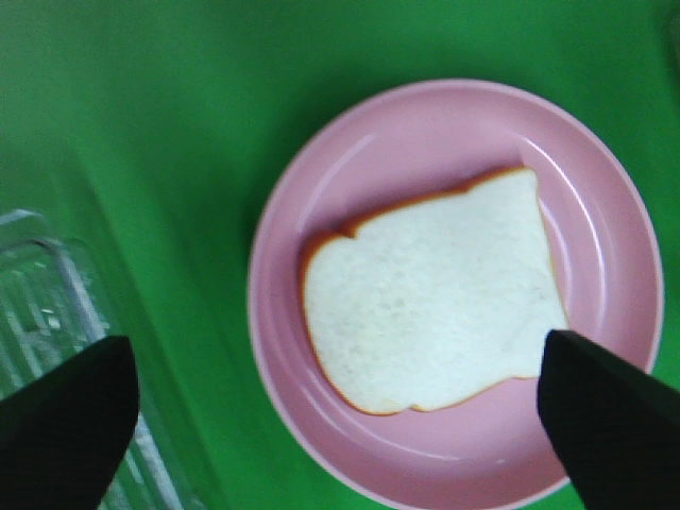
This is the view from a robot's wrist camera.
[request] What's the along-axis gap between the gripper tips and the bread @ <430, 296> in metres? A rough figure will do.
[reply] 0.12m
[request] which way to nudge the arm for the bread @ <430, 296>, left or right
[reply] right
